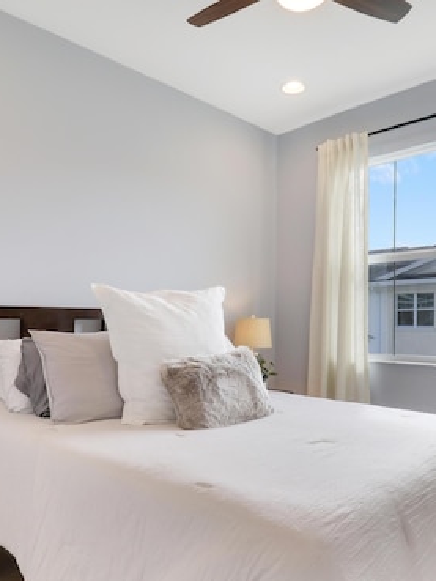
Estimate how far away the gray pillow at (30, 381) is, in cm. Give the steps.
Edges: (25, 337), (38, 416)
Physical size ≈ 34.9 cm
Apparent size = √((38 - 25)² + (416 - 337)²) = 80 px
Focal length ≈ 480 px
Distance from the camera = focal length · physical size / apparent size = 480 · 34.9 / 80 = 209.4 cm
